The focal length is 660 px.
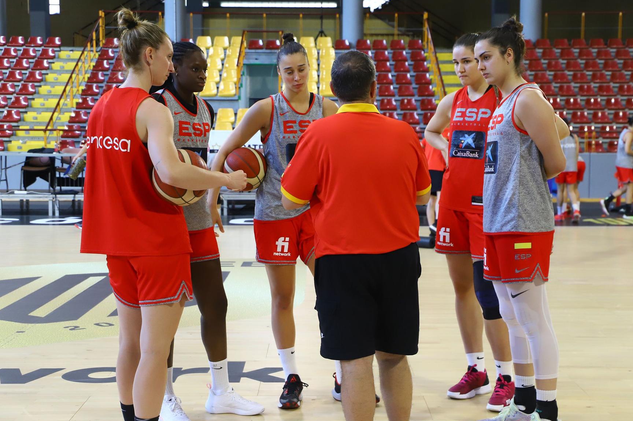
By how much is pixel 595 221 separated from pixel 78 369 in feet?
28.3

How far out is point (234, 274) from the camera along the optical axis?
5887 millimetres

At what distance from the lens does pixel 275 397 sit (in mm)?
3058

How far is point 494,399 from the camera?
2866 mm

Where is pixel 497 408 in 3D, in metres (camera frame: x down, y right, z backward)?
(0.86, 0.78, -2.84)

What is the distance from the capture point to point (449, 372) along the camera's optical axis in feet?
11.0

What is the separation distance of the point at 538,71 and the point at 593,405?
14.6 metres

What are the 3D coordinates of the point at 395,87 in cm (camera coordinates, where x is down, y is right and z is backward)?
(-294, 189, -1582)

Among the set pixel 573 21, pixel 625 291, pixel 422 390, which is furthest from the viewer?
pixel 573 21

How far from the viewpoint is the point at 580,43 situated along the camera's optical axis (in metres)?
17.8

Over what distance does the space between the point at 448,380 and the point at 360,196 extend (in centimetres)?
156

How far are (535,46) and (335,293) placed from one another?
17.0 m

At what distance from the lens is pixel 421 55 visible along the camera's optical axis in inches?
677

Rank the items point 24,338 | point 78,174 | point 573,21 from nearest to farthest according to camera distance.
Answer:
point 24,338, point 78,174, point 573,21

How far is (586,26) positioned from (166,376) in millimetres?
22458

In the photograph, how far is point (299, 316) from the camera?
14.8ft

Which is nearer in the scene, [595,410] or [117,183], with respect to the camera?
[117,183]

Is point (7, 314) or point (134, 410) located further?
point (7, 314)

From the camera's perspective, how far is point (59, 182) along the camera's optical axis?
11.8 meters

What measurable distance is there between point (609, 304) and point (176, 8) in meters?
14.0

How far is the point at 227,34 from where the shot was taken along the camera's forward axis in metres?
18.6

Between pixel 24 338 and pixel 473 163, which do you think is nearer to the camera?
pixel 473 163

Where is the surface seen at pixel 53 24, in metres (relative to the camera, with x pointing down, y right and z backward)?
(-6.25, -8.83, -22.42)
